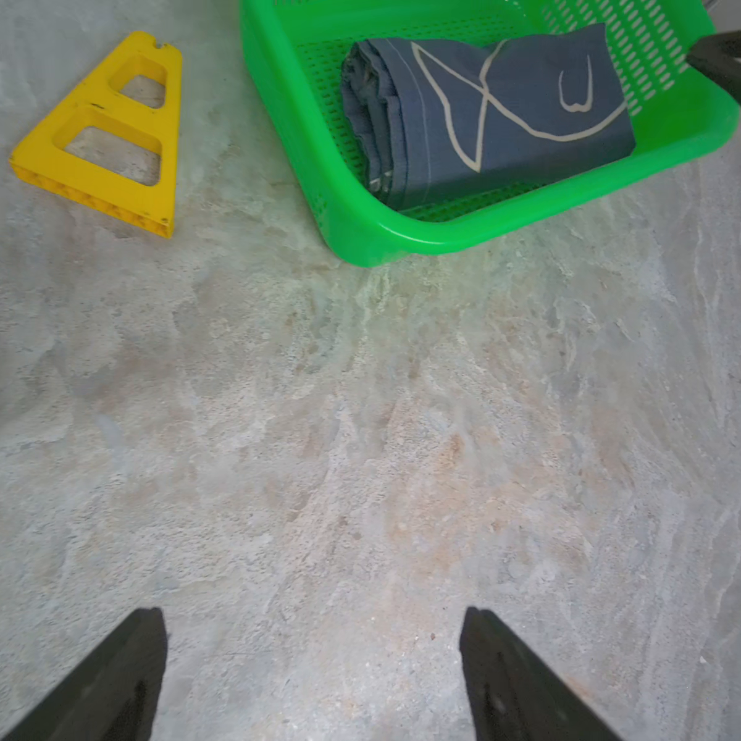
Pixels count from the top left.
Per the wrist feed, pointing the jaws at the green basket located at (444, 233) needs a move up.
The gripper's vertical error to the pillowcase located at (488, 110), expressed in its own frame, is 11.5 cm up.
The approach-axis offset between the TCP and the pillowcase located at (488, 110) is 28.6 cm.
The depth of the green basket located at (444, 233) is 21.7 cm.
The off-center distance of the pillowcase located at (488, 110) from the gripper centerline is 12.1 cm to the right.
